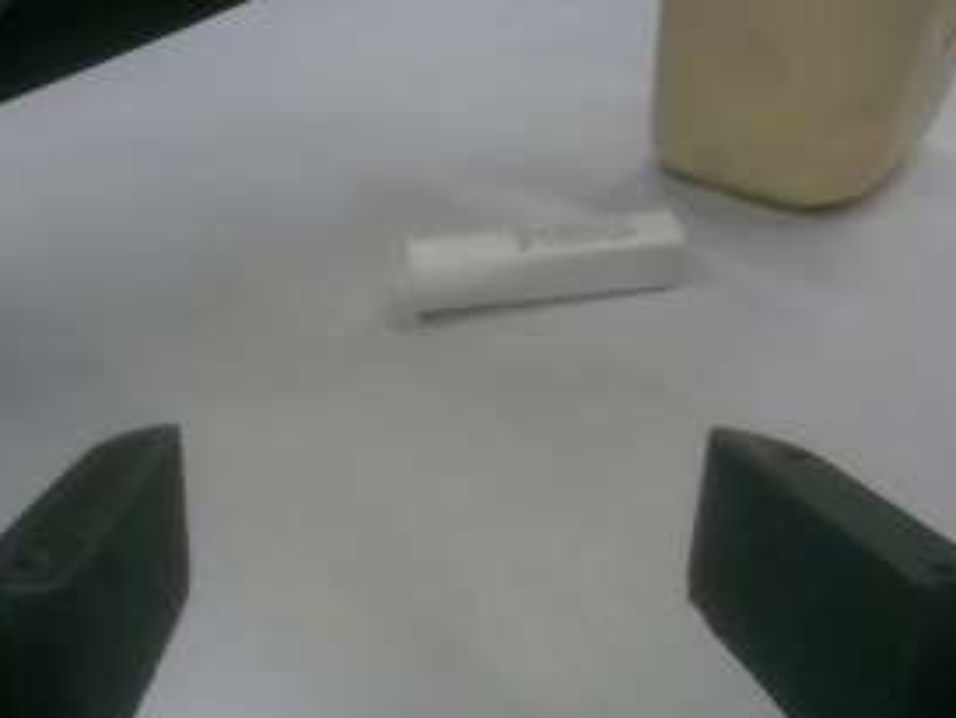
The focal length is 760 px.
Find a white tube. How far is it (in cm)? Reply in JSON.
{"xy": [548, 264], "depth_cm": 24.5}
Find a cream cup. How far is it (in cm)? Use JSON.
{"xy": [800, 89], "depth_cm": 24.0}
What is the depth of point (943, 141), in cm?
29.2
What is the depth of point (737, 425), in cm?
21.1
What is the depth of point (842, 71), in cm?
23.0
